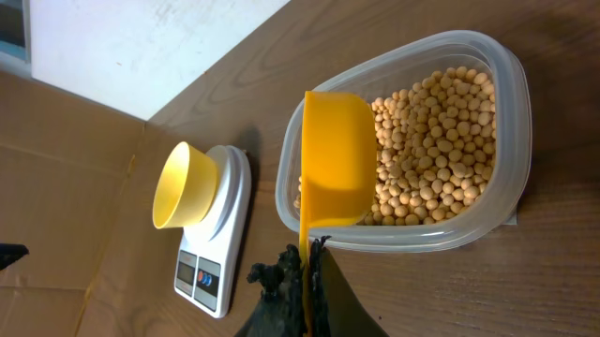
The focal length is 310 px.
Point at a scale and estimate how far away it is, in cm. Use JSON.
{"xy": [209, 246], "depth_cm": 39.7}
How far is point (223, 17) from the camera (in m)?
0.566
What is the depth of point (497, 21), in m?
0.220
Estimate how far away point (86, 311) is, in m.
0.923
